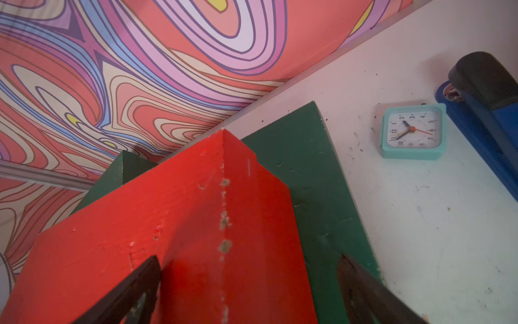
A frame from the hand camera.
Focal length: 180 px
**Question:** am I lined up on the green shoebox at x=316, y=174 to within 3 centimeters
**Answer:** No.

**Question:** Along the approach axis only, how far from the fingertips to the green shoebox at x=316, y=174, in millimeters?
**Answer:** ~97 millimeters.

